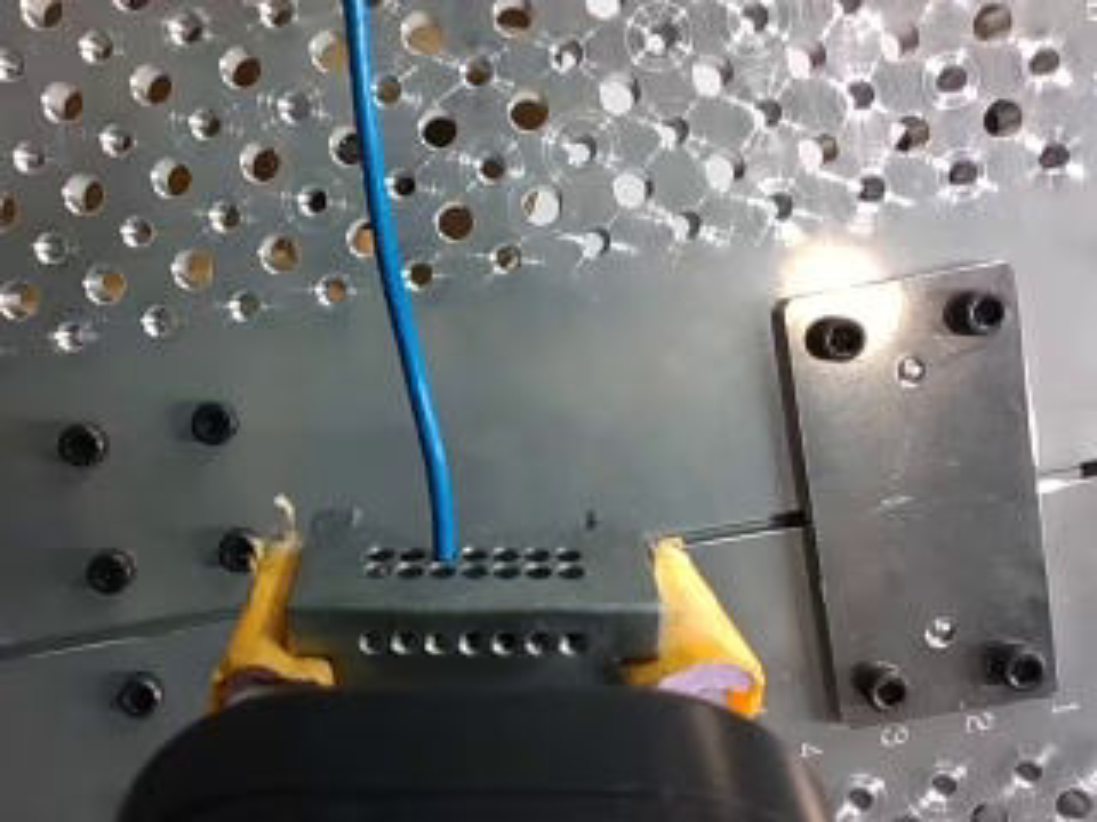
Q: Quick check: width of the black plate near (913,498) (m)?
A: It measures about 0.049 metres.
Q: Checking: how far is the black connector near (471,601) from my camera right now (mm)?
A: I'd say 111 millimetres.
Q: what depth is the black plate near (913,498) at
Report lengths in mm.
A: Around 231 millimetres.
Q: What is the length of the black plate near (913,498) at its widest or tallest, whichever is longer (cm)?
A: About 9.9 centimetres.
